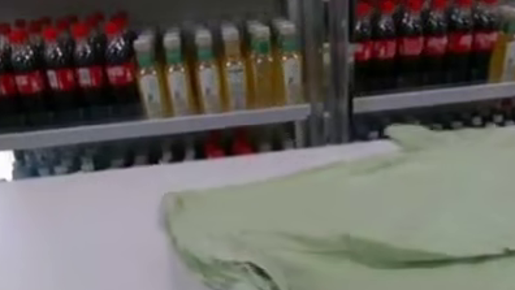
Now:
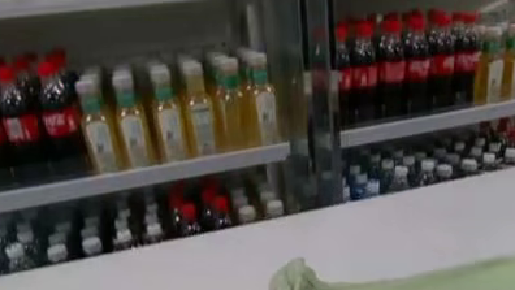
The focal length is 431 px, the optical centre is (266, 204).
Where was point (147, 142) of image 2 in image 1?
[189, 95]
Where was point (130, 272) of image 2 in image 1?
[159, 175]
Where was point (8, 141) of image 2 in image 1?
[79, 86]
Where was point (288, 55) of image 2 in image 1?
[317, 26]
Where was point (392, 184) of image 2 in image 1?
hidden
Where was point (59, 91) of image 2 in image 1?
[120, 47]
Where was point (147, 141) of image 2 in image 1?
[189, 94]
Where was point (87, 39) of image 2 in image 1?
[147, 3]
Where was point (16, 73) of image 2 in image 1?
[87, 30]
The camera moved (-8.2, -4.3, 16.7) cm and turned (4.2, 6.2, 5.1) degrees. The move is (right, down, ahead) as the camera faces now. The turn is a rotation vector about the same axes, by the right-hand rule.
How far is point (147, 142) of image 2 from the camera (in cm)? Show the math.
Match in image 1: (189, 95)
Lens distortion: small
With the camera's turn undone = (189, 95) rotated by (-4.2, -6.2, -5.1) degrees = (133, 135)
Shift in x = 133 - 147 = -14 px
Pixels from centre = 133 - 266 = -133 px
Depth = (focal length × move right - pixels from centre × move ahead) / shift = (431 × (-8.2) - (-133) × 16.7) / (-14) = (-3534.2 - (-2221.1)) / (-14) = -1313.1 / (-14) = 93.8 cm
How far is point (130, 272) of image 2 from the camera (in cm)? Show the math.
Match in image 1: (159, 175)
Lens distortion: small
With the camera's turn undone = (159, 175) rotated by (-4.2, -6.2, -5.1) degrees = (107, 218)
Shift in y = 218 - 272 = -54 px
Pixels from centre = 218 - 204 = 14 px
Depth = (focal length × move down - pixels from centre × move ahead) / shift = (431 × (-4.3) - 14 × 16.7) / (-54) = (-1853.3 - 233.8) / (-54) = -2087.1 / (-54) = 38.6 cm
